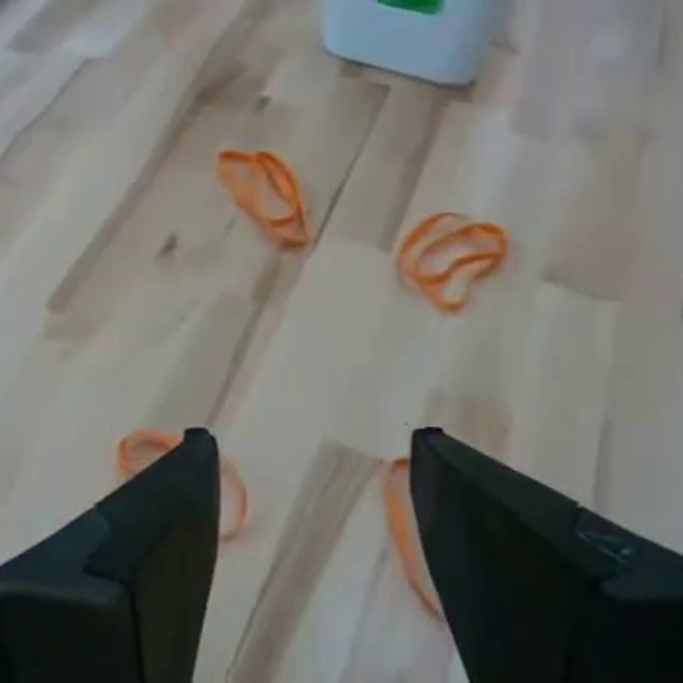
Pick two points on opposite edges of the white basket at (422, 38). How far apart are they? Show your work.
Real span ~ 12.1 cm
Opposite edges: (325, 42), (492, 42)
Span in the image = 492 - 325 = 167 px
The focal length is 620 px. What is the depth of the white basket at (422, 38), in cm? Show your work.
Depth = focal length * real span / span in the image = 620 * 12.1 / 167 = 44.9 cm
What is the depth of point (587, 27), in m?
0.489
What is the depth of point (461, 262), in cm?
36.3
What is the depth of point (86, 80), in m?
0.466
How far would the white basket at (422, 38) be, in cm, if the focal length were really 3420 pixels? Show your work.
Depth = focal length * real span / span in the image = 3420 * 12.1 / 167 = 247.8 cm
